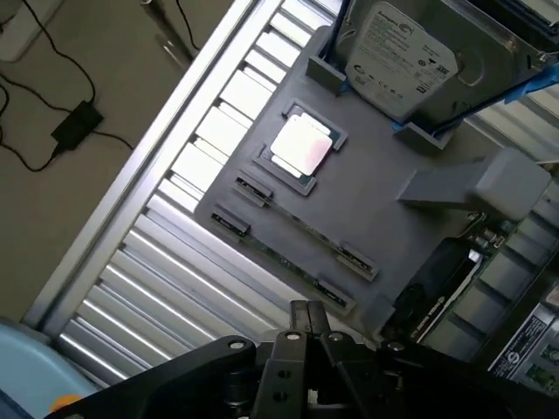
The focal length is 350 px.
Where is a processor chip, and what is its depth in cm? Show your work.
Pixel: (301, 144)
Opposite edges: (281, 131), (323, 158)
Size in the image = √((323 − 281)² + (158 − 131)²) = 50 px
Actual size ≈ 4.2 cm
Distance from the camera = focal length × actual size ÷ size in the image = 350 × 4.2 ÷ 50 = 29.4 cm
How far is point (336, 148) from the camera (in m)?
0.293
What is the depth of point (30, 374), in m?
0.278
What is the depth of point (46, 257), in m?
1.207
